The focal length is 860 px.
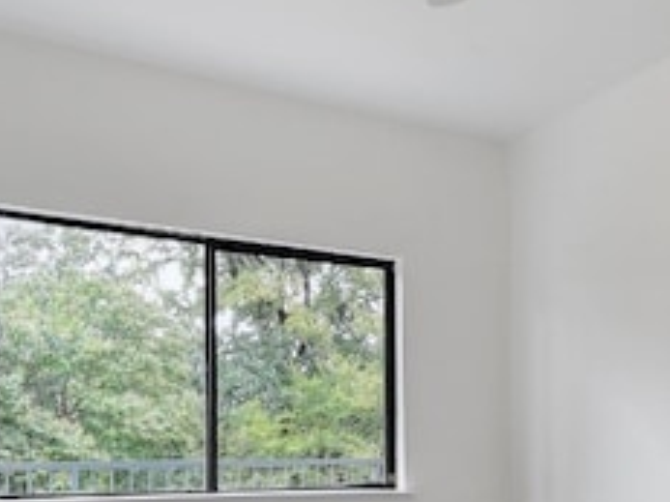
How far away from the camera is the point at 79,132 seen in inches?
143

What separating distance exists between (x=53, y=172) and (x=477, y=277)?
1.97 m

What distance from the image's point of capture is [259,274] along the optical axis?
3.97 m

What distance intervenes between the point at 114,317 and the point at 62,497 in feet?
2.44

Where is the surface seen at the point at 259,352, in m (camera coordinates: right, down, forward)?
(-0.32, 0.47, 3.90)

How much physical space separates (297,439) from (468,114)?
1.71 m

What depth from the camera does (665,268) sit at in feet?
11.0

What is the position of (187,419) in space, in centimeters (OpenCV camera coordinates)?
(-61, 73, 369)

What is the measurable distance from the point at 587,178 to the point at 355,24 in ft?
4.18

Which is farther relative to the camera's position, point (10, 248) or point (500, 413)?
point (500, 413)

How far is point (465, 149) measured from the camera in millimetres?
4405

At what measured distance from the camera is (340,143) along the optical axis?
4.13 meters

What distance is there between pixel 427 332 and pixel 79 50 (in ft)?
6.19

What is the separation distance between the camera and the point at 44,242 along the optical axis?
3.62 m

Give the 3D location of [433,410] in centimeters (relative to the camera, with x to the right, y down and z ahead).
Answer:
(48, 78, 408)

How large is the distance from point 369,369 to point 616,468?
1.28 metres

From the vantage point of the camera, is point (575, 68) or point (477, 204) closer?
point (575, 68)

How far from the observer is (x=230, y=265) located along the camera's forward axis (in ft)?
12.8

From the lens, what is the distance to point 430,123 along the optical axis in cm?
427

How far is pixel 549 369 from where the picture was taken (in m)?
3.94
